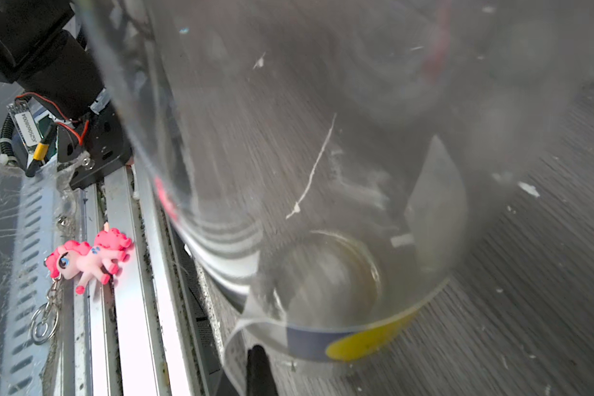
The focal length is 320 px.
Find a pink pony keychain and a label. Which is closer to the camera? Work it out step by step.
Pink pony keychain: at (95, 260), depth ≈ 22.1 cm
Label: at (28, 130), depth ≈ 31.1 cm
Compare the depths: 22.1 < 31.1
Answer: pink pony keychain
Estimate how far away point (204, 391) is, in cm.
17.0
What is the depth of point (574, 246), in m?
0.142
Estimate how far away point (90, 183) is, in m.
0.277
